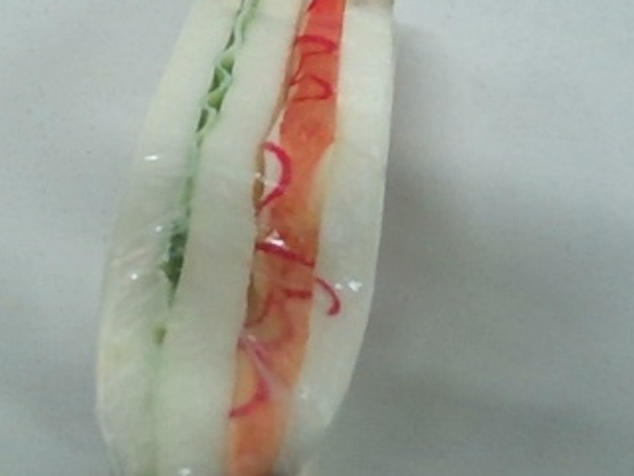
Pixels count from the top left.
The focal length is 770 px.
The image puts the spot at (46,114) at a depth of 0.234 m.
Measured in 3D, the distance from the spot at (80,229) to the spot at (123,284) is 0.127 m.
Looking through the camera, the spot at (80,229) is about 0.244 m away.
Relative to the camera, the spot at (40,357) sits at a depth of 0.256 m.
